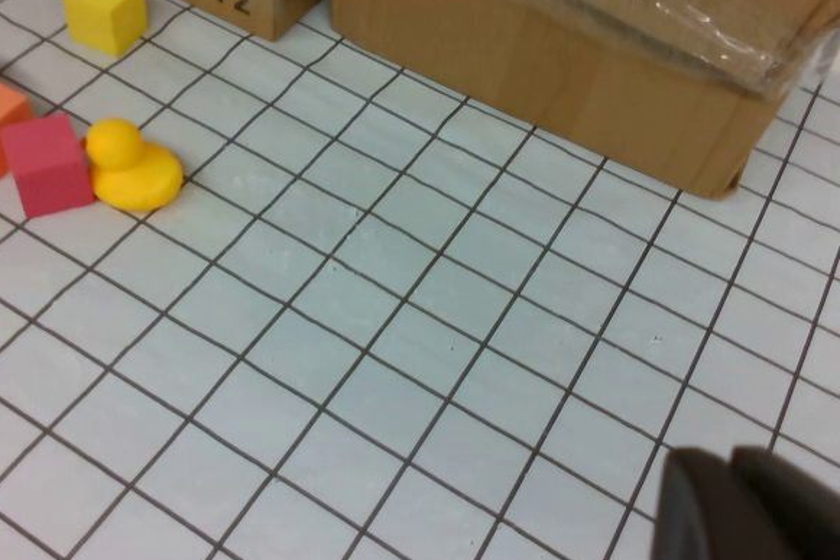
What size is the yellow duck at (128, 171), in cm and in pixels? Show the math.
Real size: about 5.1 cm
Endpoints: (87, 140), (169, 202)
Apparent size = sqrt((169 - 87)^2 + (202 - 140)^2) = 103 px
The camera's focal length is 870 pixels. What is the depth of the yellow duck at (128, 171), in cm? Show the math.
Distance from the camera = focal length * real size / apparent size = 870 * 5.1 / 103 = 43.1 cm
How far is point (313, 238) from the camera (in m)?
0.47
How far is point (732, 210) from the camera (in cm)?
52.1
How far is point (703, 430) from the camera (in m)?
0.43
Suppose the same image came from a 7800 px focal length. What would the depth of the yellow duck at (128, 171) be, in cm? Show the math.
Distance from the camera = focal length * real size / apparent size = 7800 * 5.1 / 103 = 386.2 cm
